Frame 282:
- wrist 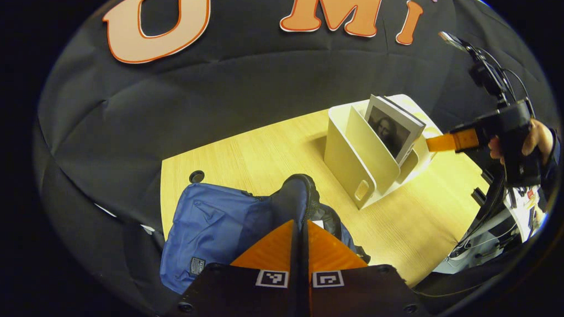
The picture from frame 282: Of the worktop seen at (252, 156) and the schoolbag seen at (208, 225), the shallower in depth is the schoolbag.
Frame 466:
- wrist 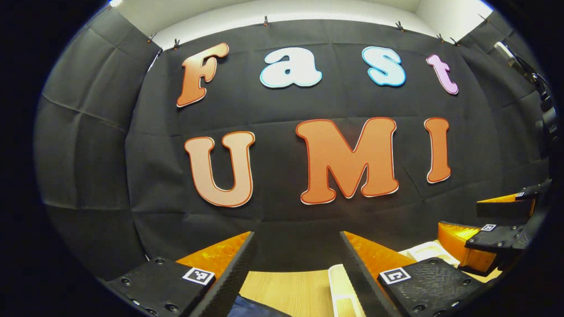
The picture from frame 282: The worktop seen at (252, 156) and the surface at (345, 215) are 36.5 centimeters apart.
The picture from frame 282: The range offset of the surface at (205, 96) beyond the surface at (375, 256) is 12.6 centimeters.
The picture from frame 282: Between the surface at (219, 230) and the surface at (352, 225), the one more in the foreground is the surface at (219, 230).
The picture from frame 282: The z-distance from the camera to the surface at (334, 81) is 59.3 centimeters.
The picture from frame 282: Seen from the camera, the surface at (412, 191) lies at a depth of 44.4 centimeters.
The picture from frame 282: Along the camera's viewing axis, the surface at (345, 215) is 43.1 centimeters out.
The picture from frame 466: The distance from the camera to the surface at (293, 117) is 58.6 centimeters.
